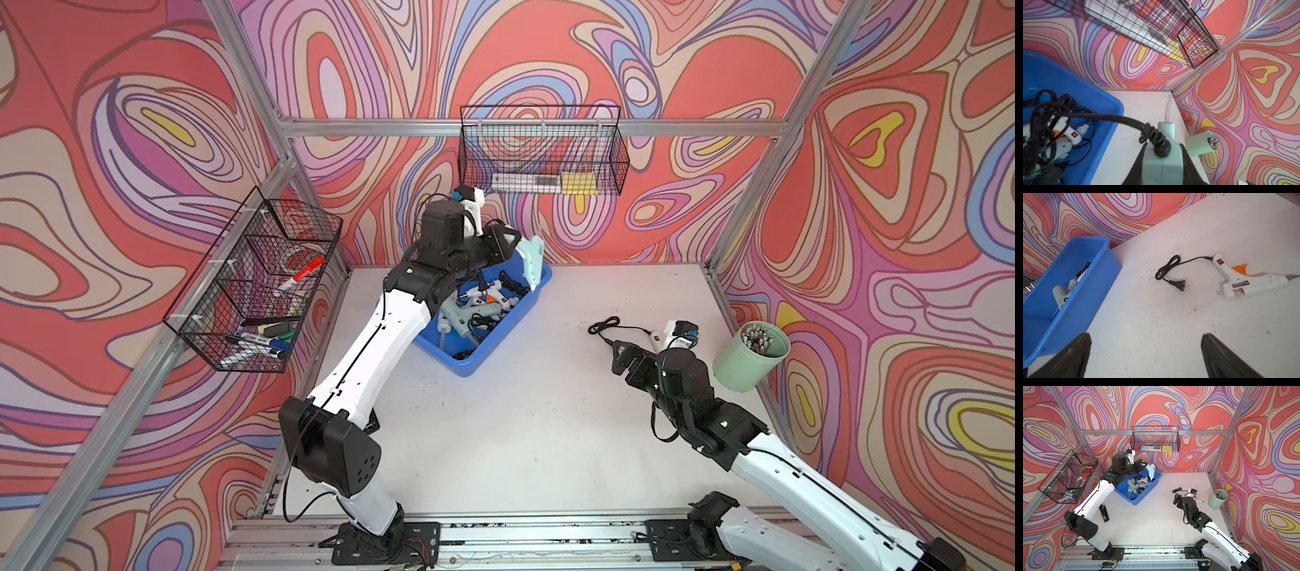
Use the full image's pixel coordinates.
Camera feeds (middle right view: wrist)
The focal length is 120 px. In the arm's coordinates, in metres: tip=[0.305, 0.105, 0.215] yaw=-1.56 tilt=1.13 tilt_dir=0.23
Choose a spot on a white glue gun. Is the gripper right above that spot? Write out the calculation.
White glue gun: at (1253, 282)
Where the gripper would land: (1190, 354)
Gap right in the picture ≈ 0.155 m
Gap up in the picture ≈ 0.115 m
Picture right, in the arm's axes = (cos(yaw), sin(yaw)) = (cos(-1.56), sin(-1.56)) = (0.011, -1.000)
Picture up, in the arm's axes = (-sin(yaw), cos(yaw)) = (1.000, 0.011)
Move = gap right × picture right + gap up × picture up = 0.155 × (0.011, -1.000) + 0.115 × (1.000, 0.011) = (0.117, -0.154) m
Target = tip + move = (0.305, 0.105) + (0.117, -0.154) = (0.422, -0.049) m
Length of the move = √(0.117² + (-0.154)²) = 0.193 m
Lined up (within 0.02 m)? 0.193 ≥ 0.02, so no
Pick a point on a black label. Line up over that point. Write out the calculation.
Black label: at (1241, 284)
Where the gripper would land: (1190, 354)
Gap right in the picture ≈ 0.134 m
Gap up in the picture ≈ 0.117 m
Picture right, in the arm's axes = (cos(yaw), sin(yaw)) = (cos(-1.56), sin(-1.56)) = (0.011, -1.000)
Picture up, in the arm's axes = (-sin(yaw), cos(yaw)) = (1.000, 0.011)
Move = gap right × picture right + gap up × picture up = 0.134 × (0.011, -1.000) + 0.117 × (1.000, 0.011) = (0.118, -0.133) m
Target = tip + move = (0.305, 0.105) + (0.118, -0.133) = (0.423, -0.028) m
Length of the move = √(0.118² + (-0.133)²) = 0.178 m
Lined up before moving (within 0.02 m)? 0.178 ≥ 0.02, so no
